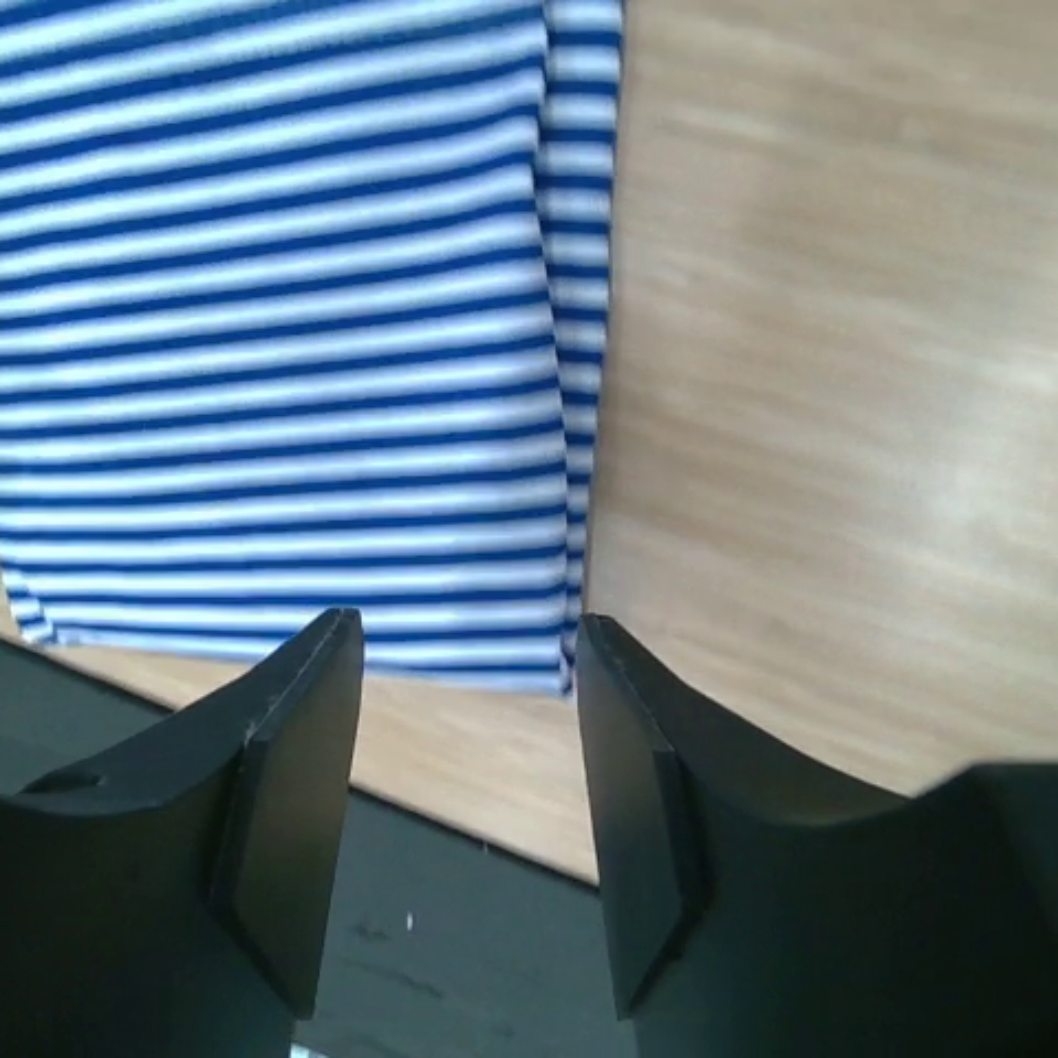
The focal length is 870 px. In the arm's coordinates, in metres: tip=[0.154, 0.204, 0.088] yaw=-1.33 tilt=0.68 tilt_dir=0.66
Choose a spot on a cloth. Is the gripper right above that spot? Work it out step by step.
Cloth: pixel (258, 263)
Going straight down, the gripper lands at: (549, 537)
Offset right in the image ≈ -0.074 m
Offset up in the image ≈ 0.063 m
Image right, in the arm's axes = (cos(yaw), sin(yaw)) = (cos(-1.33), sin(-1.33)) = (0.238, -0.971)
Image up, in the arm's axes = (-sin(yaw), cos(yaw)) = (0.971, 0.238)
Move = offset right × image right + offset up × image up = -0.074 × (0.238, -0.971) + 0.063 × (0.971, 0.238) = (0.044, 0.087) m
New position = tip + move = (0.154, 0.204) + (0.044, 0.087) = (0.198, 0.291) m
Distance to move = √(0.044² + 0.087²) = 0.097 m
Lined up (within 0.02 m)? 0.097 ≥ 0.02, so no
